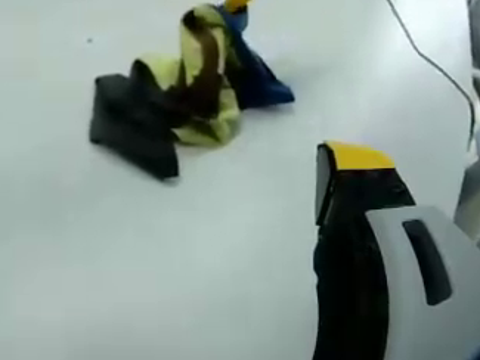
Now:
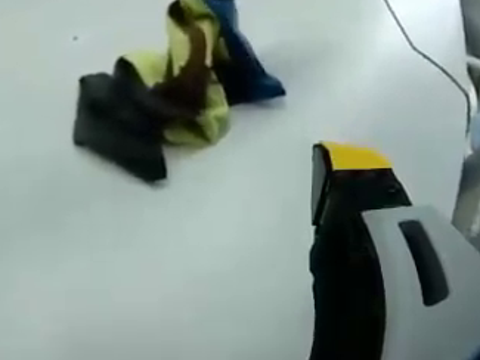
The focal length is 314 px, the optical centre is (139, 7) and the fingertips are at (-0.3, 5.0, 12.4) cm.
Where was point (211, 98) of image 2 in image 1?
[223, 102]
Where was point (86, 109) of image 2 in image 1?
[102, 109]
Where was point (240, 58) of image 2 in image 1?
[250, 65]
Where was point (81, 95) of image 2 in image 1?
[97, 95]
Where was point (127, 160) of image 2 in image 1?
[142, 158]
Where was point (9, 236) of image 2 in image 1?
[21, 229]
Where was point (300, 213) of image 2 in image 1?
[304, 213]
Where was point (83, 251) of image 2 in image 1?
[95, 245]
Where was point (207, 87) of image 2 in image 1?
[219, 92]
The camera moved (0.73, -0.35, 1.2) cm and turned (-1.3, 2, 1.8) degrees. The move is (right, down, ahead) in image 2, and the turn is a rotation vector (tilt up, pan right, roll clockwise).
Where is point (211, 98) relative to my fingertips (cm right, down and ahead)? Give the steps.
Same point in image 1: (223, 102)
Lens distortion: small
Corrected for the turn = (223, 102) rotated by (1.3, -2, -1.8) degrees = (214, 91)
Disparity in y = 91 - 98 = -7 px, too small to triangulate
Estimated depth ≈ 31.6 cm
Right of the camera ≈ 7.6 cm
Down from the camera ≈ 9.6 cm
Offset = (right, down, depth) - fingertips = (7.6, 9.6, 31.6) - (-0.3, 5.0, 12.4) = (7.9, 4.6, 19.2) cm
Is that point where the fingertips would close? no
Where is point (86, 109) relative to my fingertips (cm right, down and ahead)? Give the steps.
Same point in image 1: (102, 109)
Lens distortion: small
Corrected for the turn = (102, 109) rotated by (1.3, -2, -1.8) degrees = (94, 103)
Disparity in x = 94 - 86 = 8 px, too small to triangulate
Estimated depth ≈ 32.6 cm
Right of the camera ≈ -5.8 cm
Down from the camera ≈ 11.1 cm
Offset = (right, down, depth) - fingertips = (-5.8, 11.1, 32.6) - (-0.3, 5.0, 12.4) = (-5.5, 6.1, 20.2) cm
Is that point where the fingertips would close? no
